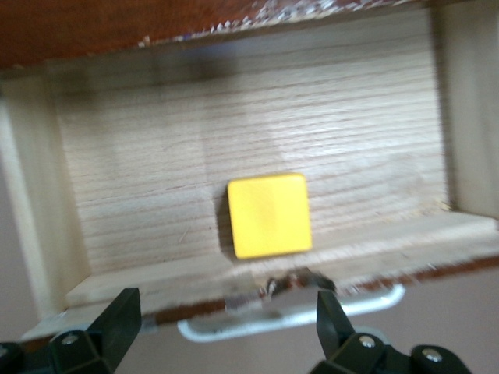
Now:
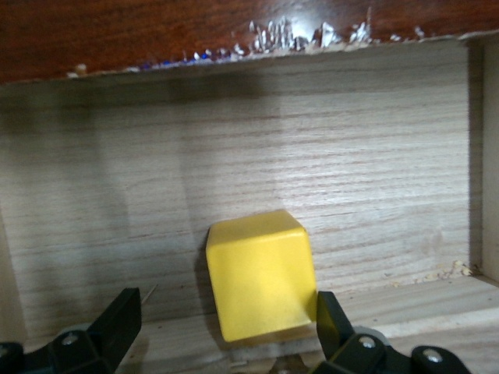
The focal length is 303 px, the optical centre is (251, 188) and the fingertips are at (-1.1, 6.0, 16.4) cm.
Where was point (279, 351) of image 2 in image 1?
[290, 264]
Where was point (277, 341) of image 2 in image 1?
[288, 257]
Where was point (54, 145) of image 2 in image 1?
[108, 118]
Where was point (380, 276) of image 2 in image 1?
[372, 214]
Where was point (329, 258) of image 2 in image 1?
[328, 200]
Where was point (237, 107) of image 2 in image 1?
[246, 81]
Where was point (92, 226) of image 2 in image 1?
[138, 181]
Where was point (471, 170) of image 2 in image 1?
[441, 121]
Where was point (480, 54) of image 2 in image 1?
[437, 27]
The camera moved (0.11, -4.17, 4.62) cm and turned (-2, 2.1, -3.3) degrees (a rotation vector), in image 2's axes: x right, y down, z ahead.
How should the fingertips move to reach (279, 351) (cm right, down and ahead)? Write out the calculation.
In image 1: (290, 264)
Lens distortion: small
With the camera's turn undone = (290, 264) rotated by (2, -2.1, 3.3) degrees = (274, 254)
Parallax in y = 254 - 351 = -97 px
Pixels from centre = 254 - 188 = 66 px
Depth = (focal length × move down - pixels from centre × move ahead) / parallax = (303 × (-4.17) - 66 × 4.62) / (-97) = (-1263.51 - 304.92) / (-97) = -1568.43 / (-97) = 16.2 cm
Right of the camera = (x - centre x) × depth / focal length = (279 - 251) × 16.2 / 303 = 1.5 cm
Down from the camera = (y - centre y) × depth / focal length = (351 - 188) × 16.2 / 303 = 8.7 cm
From the fingertips = (right, down, depth) - fingertips = (1.5, 8.7, 16.2) - (-1.1, 6.0, 16.4) = (2.6, 2.7, -0.2) cm
Is that point where the fingertips would close? no
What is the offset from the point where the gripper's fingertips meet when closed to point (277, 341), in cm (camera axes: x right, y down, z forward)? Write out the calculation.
In image 1: (288, 257)
Lens distortion: small
With the camera's turn undone = (288, 257) rotated by (2, -2.1, 3.3) degrees = (273, 247)
Parallax in y = 247 - 341 = -94 px
Pixels from centre = 247 - 188 = 59 px
Depth = (focal length × move down - pixels from centre × move ahead) / parallax = (303 × (-4.17) - 59 × 4.62) / (-94) = (-1263.51 - 272.58) / (-94) = -1536.09 / (-94) = 16.3 cm
Right of the camera = (x - centre x) × depth / focal length = (277 - 251) × 16.3 / 303 = 1.4 cm
Down from the camera = (y - centre y) × depth / focal length = (341 - 188) × 16.3 / 303 = 8.2 cm
From the fingertips = (right, down, depth) - fingertips = (1.4, 8.2, 16.3) - (-1.1, 6.0, 16.4) = (2.5, 2.2, -0.1) cm
Is that point where the fingertips would close? no
